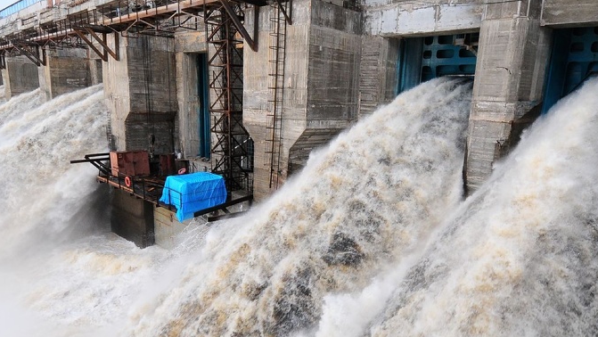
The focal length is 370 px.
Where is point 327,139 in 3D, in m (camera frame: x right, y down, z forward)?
(1.08, -1.08, 13.20)

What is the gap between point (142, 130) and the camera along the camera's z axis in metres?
18.2

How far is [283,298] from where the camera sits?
8.00 meters

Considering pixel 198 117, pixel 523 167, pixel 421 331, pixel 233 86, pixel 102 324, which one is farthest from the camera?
pixel 198 117

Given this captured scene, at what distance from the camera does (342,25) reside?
491 inches

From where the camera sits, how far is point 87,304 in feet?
41.2

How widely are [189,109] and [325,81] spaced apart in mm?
8754

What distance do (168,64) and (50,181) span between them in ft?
24.6

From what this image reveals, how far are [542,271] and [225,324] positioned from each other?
19.4 ft

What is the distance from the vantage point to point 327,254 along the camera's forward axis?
8529 millimetres

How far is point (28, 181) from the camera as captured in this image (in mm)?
17435

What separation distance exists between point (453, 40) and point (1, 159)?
20.2 meters

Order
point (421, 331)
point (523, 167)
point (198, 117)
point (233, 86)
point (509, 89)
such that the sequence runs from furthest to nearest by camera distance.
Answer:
point (198, 117)
point (233, 86)
point (509, 89)
point (523, 167)
point (421, 331)

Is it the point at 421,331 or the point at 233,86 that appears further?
the point at 233,86

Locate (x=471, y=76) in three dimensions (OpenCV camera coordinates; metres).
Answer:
(6.32, -3.37, 12.78)

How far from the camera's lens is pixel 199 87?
18515 mm

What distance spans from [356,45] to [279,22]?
2918mm

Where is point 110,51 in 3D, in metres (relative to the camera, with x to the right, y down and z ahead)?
(-8.59, -5.43, 17.19)

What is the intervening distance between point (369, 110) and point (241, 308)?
8344mm

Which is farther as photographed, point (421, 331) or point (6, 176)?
point (6, 176)

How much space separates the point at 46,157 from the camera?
711 inches

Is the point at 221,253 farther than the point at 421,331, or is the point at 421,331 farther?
the point at 221,253

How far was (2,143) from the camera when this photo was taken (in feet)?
64.3
